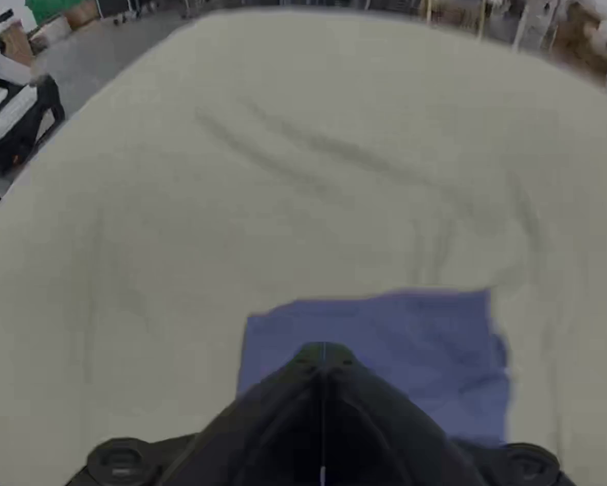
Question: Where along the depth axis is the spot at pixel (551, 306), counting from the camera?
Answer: 26.5 centimetres

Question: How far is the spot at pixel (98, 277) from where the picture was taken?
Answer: 29.9 centimetres

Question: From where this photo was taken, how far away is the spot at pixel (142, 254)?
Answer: 31.7 centimetres

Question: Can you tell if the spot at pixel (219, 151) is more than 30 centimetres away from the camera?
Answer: Yes

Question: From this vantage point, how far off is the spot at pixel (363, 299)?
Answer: 28.7 centimetres

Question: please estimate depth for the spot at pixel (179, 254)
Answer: 31.8 centimetres

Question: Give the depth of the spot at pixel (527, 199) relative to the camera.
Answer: 35.6 centimetres

